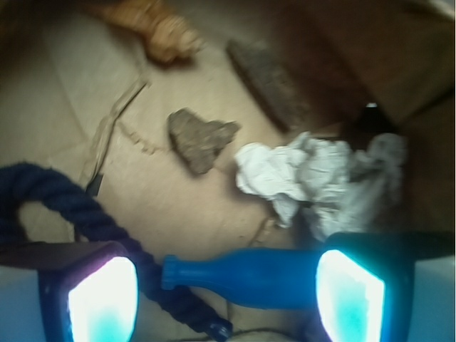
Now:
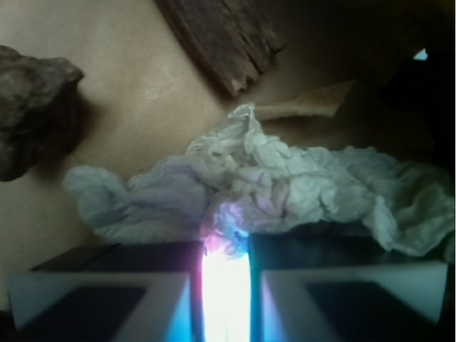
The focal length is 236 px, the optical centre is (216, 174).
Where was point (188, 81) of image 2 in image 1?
[265, 125]
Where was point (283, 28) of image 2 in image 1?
[307, 99]
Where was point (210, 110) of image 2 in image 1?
[276, 138]
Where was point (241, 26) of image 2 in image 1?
[293, 103]
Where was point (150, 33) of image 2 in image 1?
[247, 104]
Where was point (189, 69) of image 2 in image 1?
[266, 120]
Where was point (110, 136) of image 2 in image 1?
[230, 152]
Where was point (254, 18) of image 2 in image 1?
[298, 98]
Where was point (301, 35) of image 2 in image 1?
[316, 102]
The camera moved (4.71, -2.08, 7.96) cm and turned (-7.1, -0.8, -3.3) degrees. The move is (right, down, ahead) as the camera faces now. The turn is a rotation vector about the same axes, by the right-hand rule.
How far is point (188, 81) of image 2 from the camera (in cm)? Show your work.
Same point in image 1: (265, 125)
Lens distortion: small
Without the rotation = (265, 125) rotated by (7.1, 0.8, 3.3) degrees = (274, 96)
Shift in x = 274 - 188 = 86 px
Pixels from centre = 274 - 216 = 58 px
Depth = (focal length * move right - pixels from centre * move ahead) / shift = (236 * 4.71 - 58 * 7.96) / 86 = (1111.56 - 461.68) / 86 = 649.88 / 86 = 7.6 cm
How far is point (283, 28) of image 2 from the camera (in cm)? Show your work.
Same point in image 1: (307, 99)
Lens distortion: too large to triangulate
Estimated depth ≈ 7.1 cm
